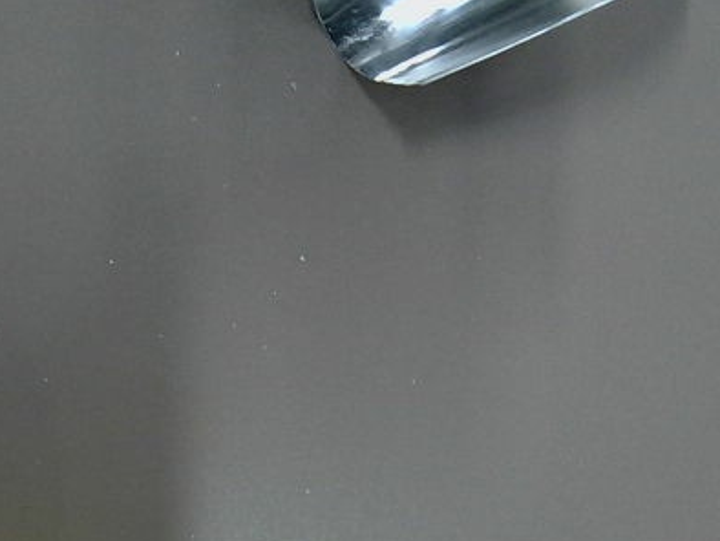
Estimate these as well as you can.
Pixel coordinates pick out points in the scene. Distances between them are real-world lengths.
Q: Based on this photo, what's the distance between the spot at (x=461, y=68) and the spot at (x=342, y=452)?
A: Approximately 14.3 cm.
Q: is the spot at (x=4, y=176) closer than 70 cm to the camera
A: Yes.
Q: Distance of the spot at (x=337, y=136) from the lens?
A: Close to 31.3 cm.
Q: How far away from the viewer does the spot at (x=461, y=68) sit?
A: Around 29.8 cm.
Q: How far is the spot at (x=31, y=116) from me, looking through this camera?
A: It's about 30.5 cm away.
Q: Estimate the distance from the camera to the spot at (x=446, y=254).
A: 31.6 cm or so.
